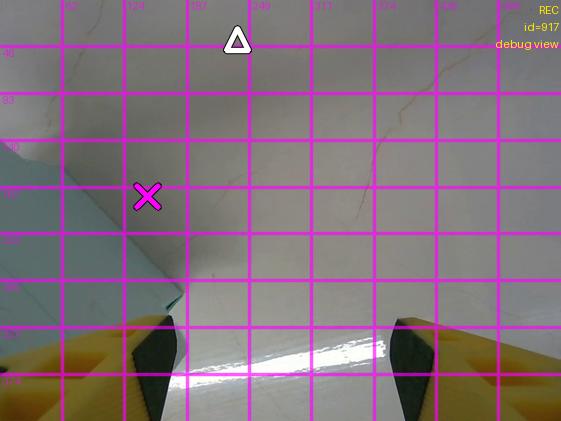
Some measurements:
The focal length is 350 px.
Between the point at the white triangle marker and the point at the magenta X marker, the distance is 0.14 m.
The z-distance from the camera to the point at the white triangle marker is 0.27 m.
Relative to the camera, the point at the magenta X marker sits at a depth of 0.28 m.
